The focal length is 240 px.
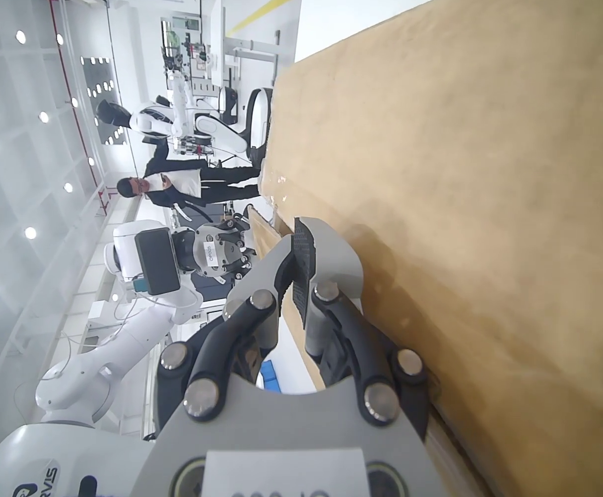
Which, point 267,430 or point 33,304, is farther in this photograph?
point 33,304

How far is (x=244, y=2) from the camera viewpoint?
2834mm

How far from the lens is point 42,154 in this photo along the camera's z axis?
13.258 ft

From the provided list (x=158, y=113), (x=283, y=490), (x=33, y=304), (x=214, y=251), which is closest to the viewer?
(x=283, y=490)

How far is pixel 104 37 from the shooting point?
4573 millimetres

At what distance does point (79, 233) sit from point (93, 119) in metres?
2.771

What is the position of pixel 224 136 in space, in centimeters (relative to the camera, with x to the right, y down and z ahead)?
(-70.4, -98.9, 203.2)

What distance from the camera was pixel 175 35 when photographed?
4.927m

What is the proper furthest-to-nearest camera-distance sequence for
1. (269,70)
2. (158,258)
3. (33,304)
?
(33,304), (269,70), (158,258)

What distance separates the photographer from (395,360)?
0.073 m

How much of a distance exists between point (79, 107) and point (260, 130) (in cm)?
610.9

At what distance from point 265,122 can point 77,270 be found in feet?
18.711

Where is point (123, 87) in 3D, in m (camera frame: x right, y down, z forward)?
(-4.223, -3.813, 5.072)

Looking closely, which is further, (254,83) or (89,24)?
(89,24)

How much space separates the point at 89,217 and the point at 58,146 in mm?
1709

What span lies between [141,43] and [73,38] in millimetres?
1443

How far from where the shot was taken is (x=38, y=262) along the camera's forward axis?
3.873 meters

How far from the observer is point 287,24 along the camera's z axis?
74.03 inches

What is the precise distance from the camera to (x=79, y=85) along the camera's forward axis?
4759 millimetres

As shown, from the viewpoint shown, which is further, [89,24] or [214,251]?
[89,24]

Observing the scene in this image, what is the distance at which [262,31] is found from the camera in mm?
2430

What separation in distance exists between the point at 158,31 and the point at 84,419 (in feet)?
24.581

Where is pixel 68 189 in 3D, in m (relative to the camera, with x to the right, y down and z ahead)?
(-5.154, -1.294, 4.805)
